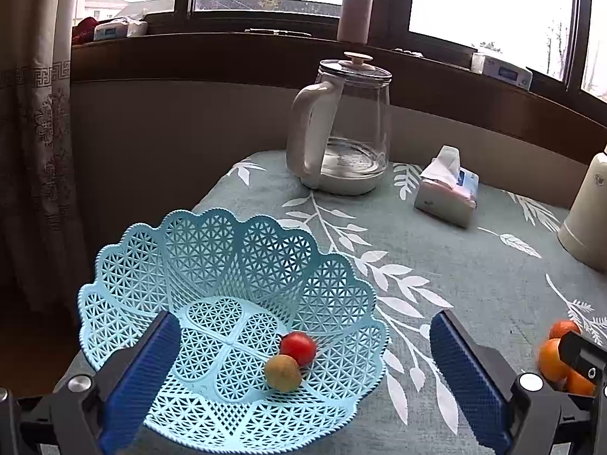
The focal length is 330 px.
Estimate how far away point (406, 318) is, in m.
0.295
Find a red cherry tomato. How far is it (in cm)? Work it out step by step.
Pixel: (295, 343)
Opposite edges: (283, 337), (314, 357)
Apparent size = sqrt((314 - 283)^2 + (357 - 337)^2) = 37 px
Actual size: about 2.7 cm
Distance from the camera = focal length * actual size / apparent size = 330 * 2.7 / 37 = 24.1 cm
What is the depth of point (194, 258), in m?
0.279
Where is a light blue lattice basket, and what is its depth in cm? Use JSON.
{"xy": [238, 285], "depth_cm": 28.9}
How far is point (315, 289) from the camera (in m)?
0.286
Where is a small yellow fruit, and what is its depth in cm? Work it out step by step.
Pixel: (283, 375)
Opposite edges: (265, 378), (299, 368)
Apparent size = sqrt((299 - 265)^2 + (378 - 368)^2) = 35 px
Actual size: about 2.4 cm
Distance from the camera = focal length * actual size / apparent size = 330 * 2.4 / 35 = 22.6 cm
